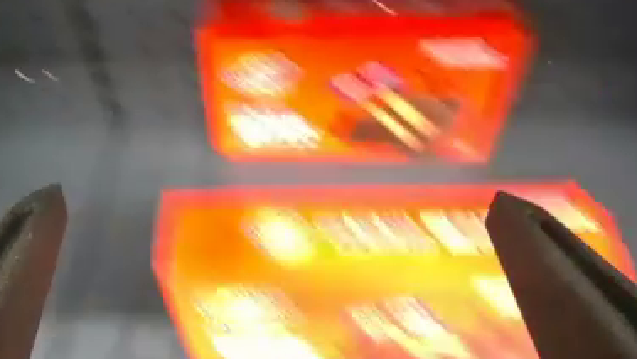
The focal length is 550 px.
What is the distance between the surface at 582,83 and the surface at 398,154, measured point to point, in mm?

142 millimeters

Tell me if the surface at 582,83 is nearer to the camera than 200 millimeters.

No

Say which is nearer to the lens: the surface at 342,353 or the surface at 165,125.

The surface at 342,353

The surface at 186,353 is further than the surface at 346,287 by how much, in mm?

65 millimeters

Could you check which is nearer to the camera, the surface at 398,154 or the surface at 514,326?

The surface at 514,326

